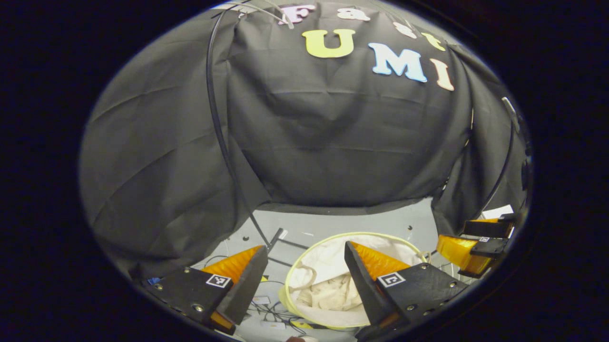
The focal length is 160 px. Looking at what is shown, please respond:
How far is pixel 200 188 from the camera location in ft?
2.331

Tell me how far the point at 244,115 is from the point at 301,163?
0.495 m

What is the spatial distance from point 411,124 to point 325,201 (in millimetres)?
892

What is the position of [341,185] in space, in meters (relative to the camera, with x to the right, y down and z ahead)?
(0.265, 0.105, 1.048)

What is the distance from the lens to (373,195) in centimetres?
110.4

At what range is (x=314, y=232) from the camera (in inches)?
39.03

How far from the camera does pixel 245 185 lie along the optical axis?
1.040 m

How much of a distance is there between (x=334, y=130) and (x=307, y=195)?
58.1cm

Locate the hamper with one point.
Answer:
(334, 240)

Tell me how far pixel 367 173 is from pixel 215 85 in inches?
45.30

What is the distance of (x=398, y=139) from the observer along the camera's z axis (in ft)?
2.629

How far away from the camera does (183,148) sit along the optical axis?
582mm

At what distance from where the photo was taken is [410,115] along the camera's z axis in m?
0.710

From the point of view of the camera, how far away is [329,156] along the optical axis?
0.912 metres

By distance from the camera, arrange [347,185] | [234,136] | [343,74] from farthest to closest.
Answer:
[347,185] > [234,136] > [343,74]

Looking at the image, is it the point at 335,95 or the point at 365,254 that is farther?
the point at 335,95

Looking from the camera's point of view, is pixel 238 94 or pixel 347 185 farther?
pixel 347 185

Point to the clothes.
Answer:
[328, 294]

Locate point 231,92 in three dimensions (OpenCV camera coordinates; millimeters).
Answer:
(-444, -559, 729)
